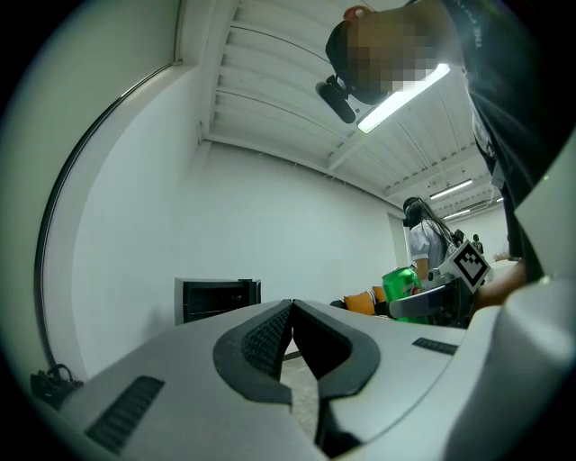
i need the depth for the spot at pixel (x=367, y=258)
Roughly is fine. Say it as you would aloud.
Two hundred twenty-two centimetres

Which of the spot at pixel (x=248, y=145) and the spot at pixel (x=193, y=315) is the camera farther from?
The spot at pixel (x=248, y=145)

Which has the lower depth value, the spot at pixel (x=263, y=203) or the spot at pixel (x=169, y=219)?
The spot at pixel (x=169, y=219)

Estimate depth: the spot at pixel (x=328, y=136). Roughly is fine. Say it as you would aloud.
One hundred seventy centimetres

